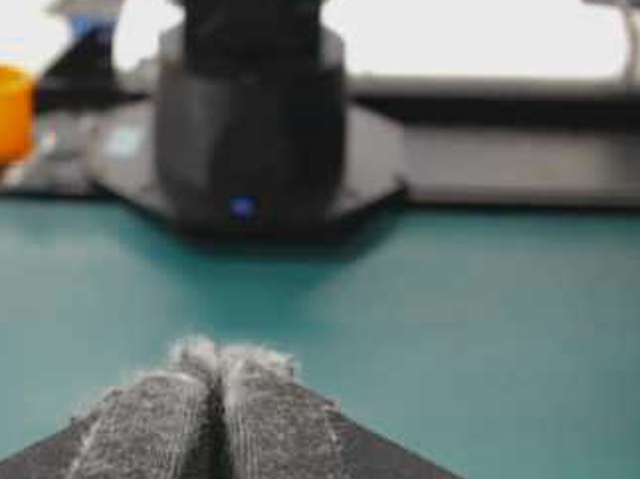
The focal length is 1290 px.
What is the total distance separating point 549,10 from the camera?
1.148 metres

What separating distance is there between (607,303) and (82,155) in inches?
13.67

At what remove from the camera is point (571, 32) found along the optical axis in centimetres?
110.3

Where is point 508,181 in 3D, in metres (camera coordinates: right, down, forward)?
(0.121, -0.037, 0.844)

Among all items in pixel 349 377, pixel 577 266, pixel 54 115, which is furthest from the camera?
pixel 54 115

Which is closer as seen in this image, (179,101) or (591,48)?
(179,101)

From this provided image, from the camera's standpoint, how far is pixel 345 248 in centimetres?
76.4

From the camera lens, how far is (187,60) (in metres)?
0.718

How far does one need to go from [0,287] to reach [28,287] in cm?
1.5

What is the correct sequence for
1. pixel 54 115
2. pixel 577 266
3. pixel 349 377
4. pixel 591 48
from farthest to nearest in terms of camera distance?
pixel 591 48
pixel 54 115
pixel 577 266
pixel 349 377

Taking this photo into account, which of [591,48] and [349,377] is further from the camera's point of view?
[591,48]

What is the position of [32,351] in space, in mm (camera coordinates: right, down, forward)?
(-147, 57, 650)

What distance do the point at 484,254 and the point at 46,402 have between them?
283 millimetres

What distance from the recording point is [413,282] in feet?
2.396

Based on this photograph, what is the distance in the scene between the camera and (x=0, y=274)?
28.25 inches

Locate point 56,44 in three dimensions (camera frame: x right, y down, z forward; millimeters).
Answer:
(-233, -172, 1143)

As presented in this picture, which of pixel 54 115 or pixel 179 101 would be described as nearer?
pixel 179 101

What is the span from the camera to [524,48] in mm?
1063

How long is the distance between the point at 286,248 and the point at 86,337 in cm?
14.8

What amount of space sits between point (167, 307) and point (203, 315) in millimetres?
21

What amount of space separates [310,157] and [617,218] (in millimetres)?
204

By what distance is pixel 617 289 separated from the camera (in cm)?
73.1

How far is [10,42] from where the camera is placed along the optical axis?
1.142 metres
